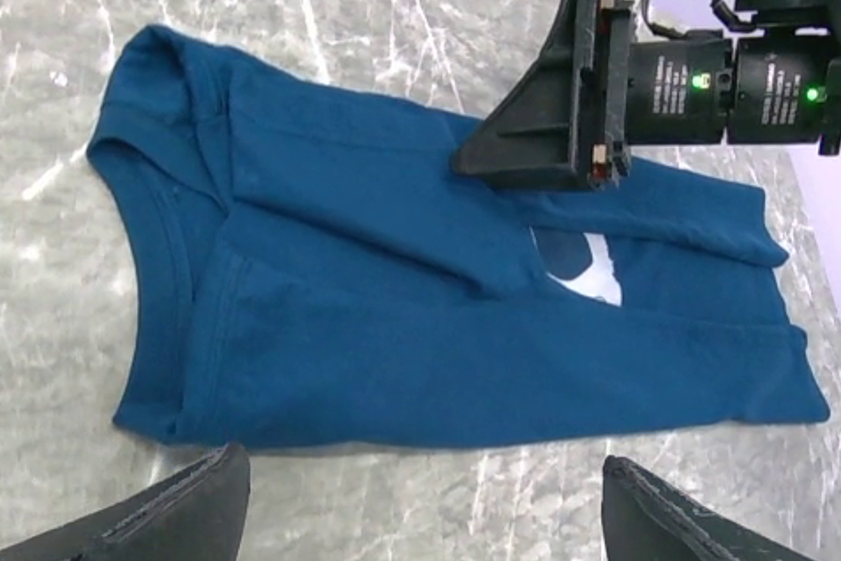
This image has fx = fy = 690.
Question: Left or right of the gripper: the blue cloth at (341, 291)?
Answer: Left

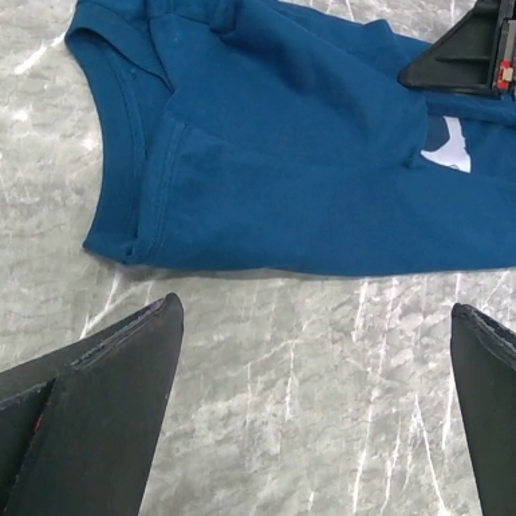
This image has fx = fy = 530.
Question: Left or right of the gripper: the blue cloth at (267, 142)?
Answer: Left

